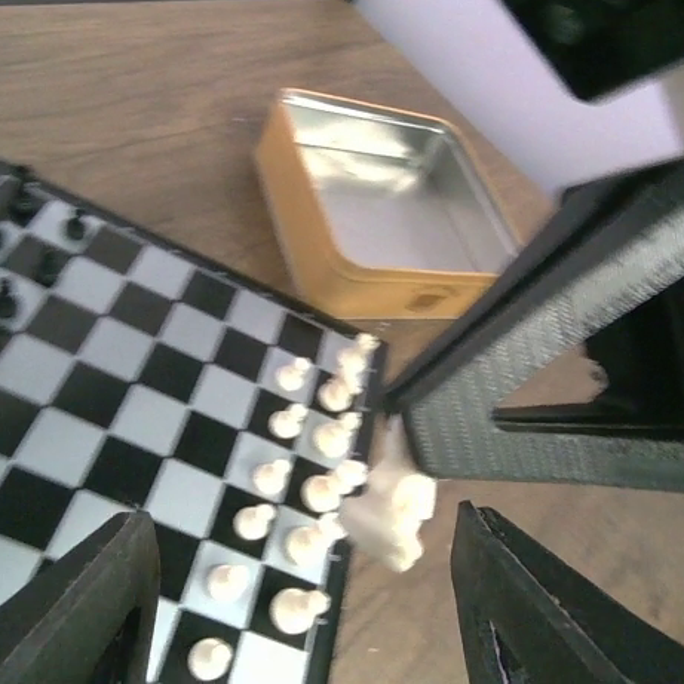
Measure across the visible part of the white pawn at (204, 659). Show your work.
Physical span ≈ 1.8 cm
Edge pixels: (189, 659), (230, 659)
Span in the image = 230 − 189 = 41 px
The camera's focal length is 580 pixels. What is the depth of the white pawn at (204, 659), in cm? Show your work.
Depth = focal length × physical span ÷ span in the image = 580 × 1.8 ÷ 41 = 25.5 cm
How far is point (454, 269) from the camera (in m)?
0.50
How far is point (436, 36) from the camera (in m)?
0.73
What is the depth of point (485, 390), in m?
0.10
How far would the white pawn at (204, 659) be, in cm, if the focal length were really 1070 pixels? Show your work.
Depth = focal length × physical span ÷ span in the image = 1070 × 1.8 ÷ 41 = 47.0 cm
